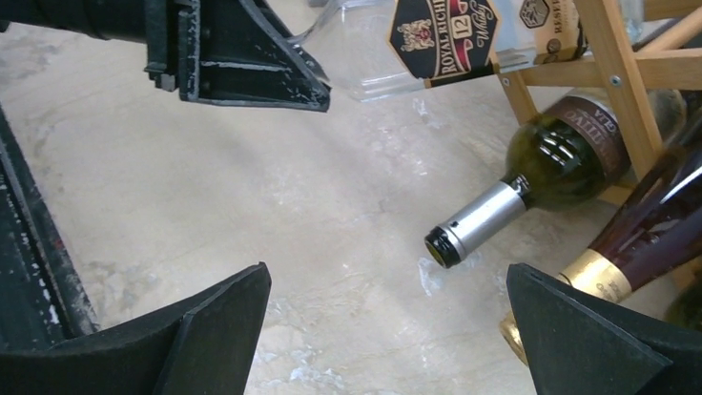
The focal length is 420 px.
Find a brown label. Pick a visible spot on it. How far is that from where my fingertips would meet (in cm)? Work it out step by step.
Where the fingertips would meet: at (388, 273), depth ≈ 14.6 cm
Brown label: at (444, 17), depth ≈ 24.1 cm
Ahead = object depth - fingertip depth = 24.1 - 14.6 = 9.5 cm
Right of the fingertips ≈ 3.2 cm
Down from the fingertips ≈ -12.5 cm
Total distance = √(ahead² + right² + down²) = √(9.5² + 3.2² + (-12.5)²) = 16.0 cm
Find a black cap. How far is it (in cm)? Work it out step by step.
Location: (442, 249)
Edge pixels: (431, 231), (451, 267)
Size in pixels = √((451 - 431)² + (267 - 231)²) = 41 px
Real size ≈ 2.7 cm
Distance from the camera = focal length · real size / size in pixels = 420 · 2.7 / 41 = 27.7 cm
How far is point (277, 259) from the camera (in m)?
0.373
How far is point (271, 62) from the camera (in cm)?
24.6
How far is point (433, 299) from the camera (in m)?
0.347
